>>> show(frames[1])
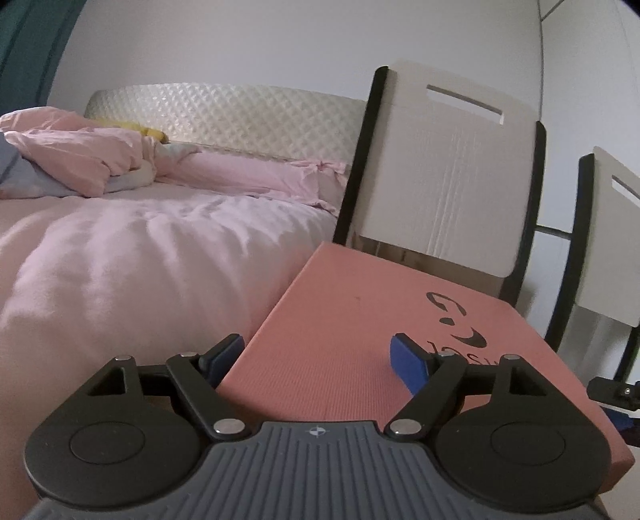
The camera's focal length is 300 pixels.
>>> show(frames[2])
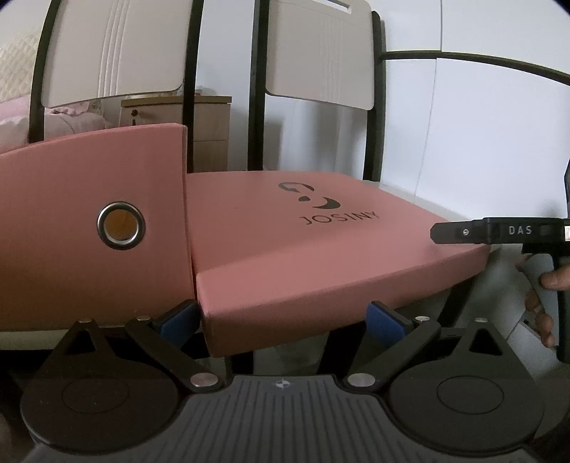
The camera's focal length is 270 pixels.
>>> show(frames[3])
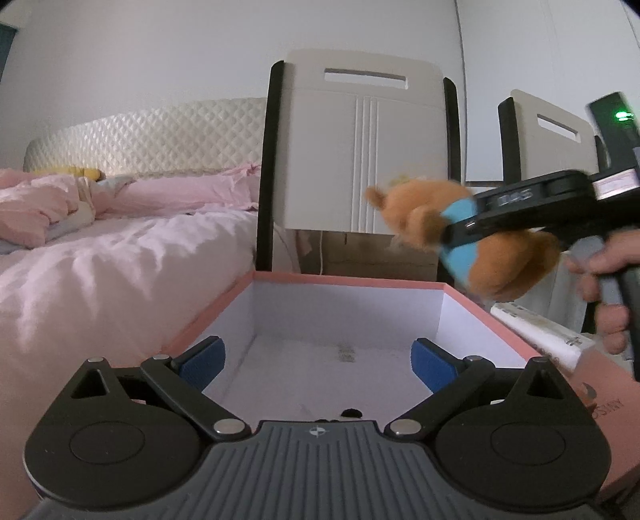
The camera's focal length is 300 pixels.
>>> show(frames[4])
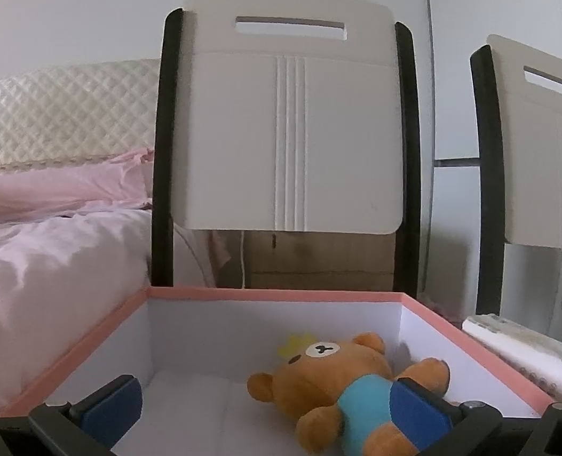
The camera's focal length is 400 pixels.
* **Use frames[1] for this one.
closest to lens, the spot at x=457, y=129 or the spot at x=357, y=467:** the spot at x=357, y=467
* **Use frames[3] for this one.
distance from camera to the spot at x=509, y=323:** 27.8 centimetres
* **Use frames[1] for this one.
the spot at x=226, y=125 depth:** 121.1 centimetres
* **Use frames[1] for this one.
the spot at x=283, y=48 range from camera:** 119.2 centimetres
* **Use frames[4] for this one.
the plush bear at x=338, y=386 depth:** 31.9 centimetres
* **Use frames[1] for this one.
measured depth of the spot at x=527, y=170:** 40.9 centimetres
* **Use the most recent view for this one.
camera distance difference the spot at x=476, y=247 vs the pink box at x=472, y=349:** 84.5 centimetres
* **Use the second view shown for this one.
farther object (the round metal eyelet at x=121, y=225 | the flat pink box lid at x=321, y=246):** the flat pink box lid
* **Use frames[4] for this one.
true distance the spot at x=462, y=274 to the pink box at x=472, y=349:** 101.6 centimetres
